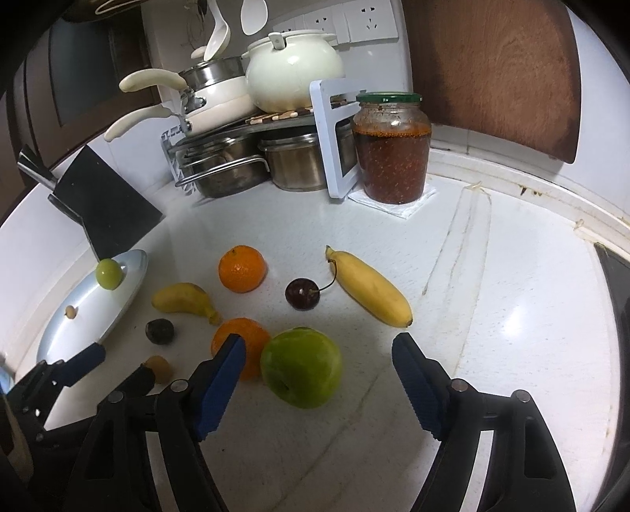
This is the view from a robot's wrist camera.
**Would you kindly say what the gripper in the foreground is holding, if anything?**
It doesn't appear to be holding anything.

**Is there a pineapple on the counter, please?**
No, there isn't.

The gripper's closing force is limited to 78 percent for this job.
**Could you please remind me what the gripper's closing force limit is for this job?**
The closing force is limited to 78 percent.

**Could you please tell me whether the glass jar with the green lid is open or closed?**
The glass jar is closed with its green lid.

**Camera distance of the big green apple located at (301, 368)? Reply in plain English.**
Close to 12.4 centimeters.

